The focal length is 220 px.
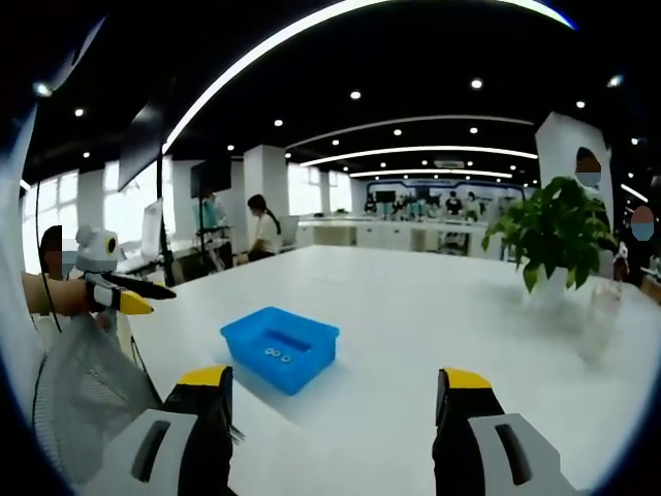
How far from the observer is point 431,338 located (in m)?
0.364

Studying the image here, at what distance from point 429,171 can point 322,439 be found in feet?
18.607

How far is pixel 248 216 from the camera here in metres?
4.271

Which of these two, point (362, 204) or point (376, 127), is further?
point (362, 204)

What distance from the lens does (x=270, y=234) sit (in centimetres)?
232.8

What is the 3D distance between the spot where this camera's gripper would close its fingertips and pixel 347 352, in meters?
0.240

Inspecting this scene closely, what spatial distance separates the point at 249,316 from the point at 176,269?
2.830 meters

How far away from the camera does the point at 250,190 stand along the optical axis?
4052 millimetres

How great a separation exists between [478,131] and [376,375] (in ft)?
15.481

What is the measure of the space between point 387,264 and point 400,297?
0.354 meters

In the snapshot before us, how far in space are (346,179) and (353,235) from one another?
7.128 ft

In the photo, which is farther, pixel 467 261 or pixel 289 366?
pixel 467 261

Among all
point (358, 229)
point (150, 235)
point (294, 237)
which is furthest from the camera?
point (358, 229)

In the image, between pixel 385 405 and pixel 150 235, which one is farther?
pixel 150 235

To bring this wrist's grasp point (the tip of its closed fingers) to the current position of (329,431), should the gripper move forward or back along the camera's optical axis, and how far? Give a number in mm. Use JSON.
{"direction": "forward", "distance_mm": 70}

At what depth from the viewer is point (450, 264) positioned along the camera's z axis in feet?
2.806

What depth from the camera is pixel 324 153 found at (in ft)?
16.308

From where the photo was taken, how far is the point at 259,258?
7.319 ft

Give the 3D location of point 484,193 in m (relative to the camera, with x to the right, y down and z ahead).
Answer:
(3.635, -1.702, 4.127)

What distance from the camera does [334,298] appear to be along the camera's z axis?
1.904ft

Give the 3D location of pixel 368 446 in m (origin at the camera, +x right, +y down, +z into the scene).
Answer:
(0.037, 0.194, 0.170)

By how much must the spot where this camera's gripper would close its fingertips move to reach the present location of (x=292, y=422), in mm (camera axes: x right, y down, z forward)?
(-52, 126, 82)

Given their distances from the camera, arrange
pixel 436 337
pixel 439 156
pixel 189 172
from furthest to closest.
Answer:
pixel 439 156
pixel 189 172
pixel 436 337

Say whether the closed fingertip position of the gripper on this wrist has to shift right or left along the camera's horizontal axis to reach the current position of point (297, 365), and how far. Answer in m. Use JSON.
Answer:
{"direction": "left", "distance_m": 0.048}

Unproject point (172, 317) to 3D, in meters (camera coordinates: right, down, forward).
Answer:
(-0.422, 0.140, 0.449)

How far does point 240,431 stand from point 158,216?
2.848ft

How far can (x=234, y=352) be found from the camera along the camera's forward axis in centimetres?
31.4
